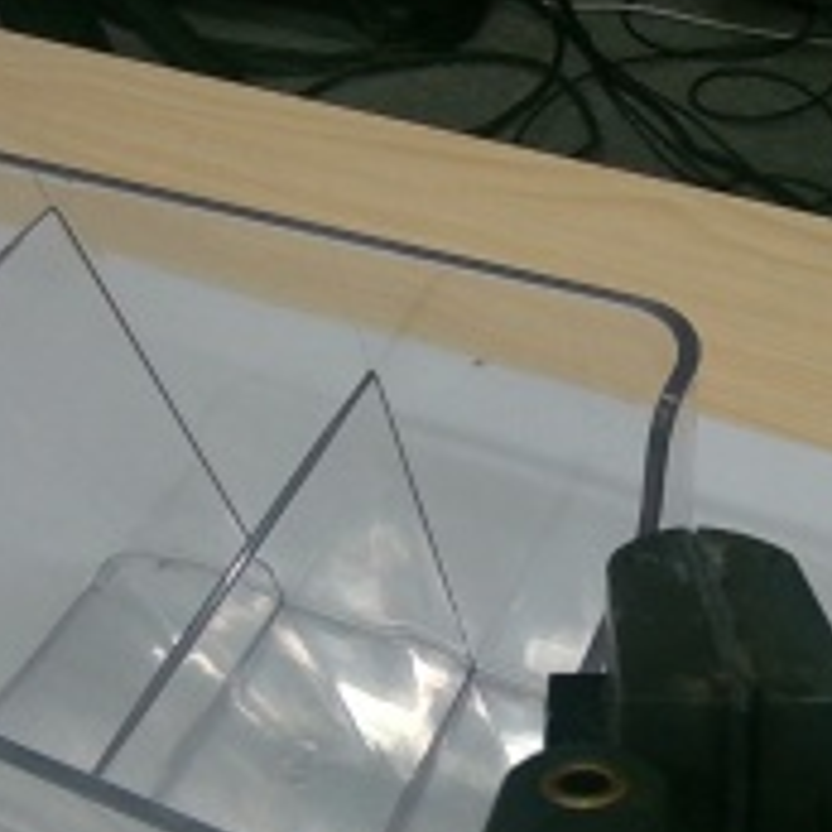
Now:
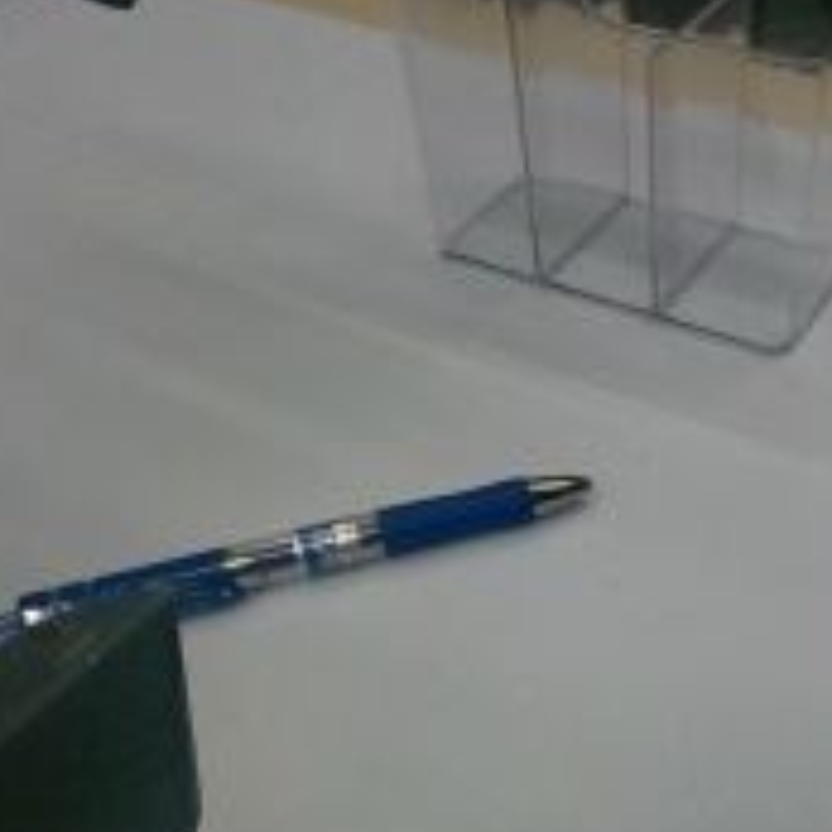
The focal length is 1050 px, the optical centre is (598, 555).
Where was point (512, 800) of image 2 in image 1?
out of view
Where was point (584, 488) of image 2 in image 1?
out of view
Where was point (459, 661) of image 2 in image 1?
out of view
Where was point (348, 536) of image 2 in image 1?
out of view
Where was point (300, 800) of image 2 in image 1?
out of view
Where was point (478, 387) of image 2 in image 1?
out of view
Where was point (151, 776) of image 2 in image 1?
on the gripper
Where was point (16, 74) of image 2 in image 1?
out of view
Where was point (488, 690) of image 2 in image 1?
out of view
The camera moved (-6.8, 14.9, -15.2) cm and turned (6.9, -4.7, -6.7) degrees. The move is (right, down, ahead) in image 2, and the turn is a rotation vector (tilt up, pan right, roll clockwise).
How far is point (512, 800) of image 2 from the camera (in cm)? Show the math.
Same point in image 1: out of view, so can't triangulate
Depth by eye ≈ 21.8 cm
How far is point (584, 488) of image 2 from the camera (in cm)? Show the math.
Same point in image 1: out of view, so can't triangulate
Depth by eye ≈ 26.9 cm
